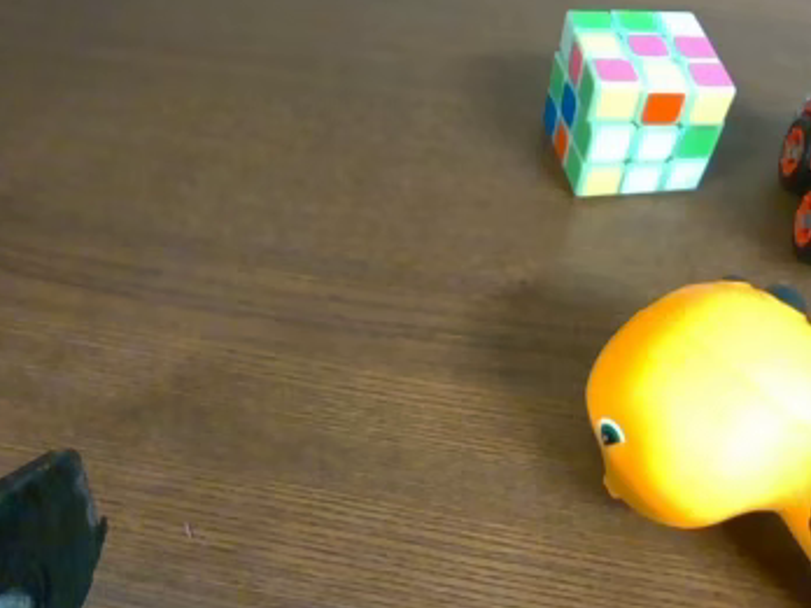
### Reading the camera's view from left to right, is the gripper reached after the yellow toy?
no

### Rotating the picture 90 degrees counterclockwise, which would sit farther right, the yellow toy or the coloured cube at column 639, row 78?
the yellow toy

### Which direction, left or right, would you tug the yellow toy to get it farther from the middle of the image?
right

### In a 1x2 grid whose cells are indexed by increasing x, which cell contains the coloured cube at column 639, row 78, column 0 or column 1?
column 1

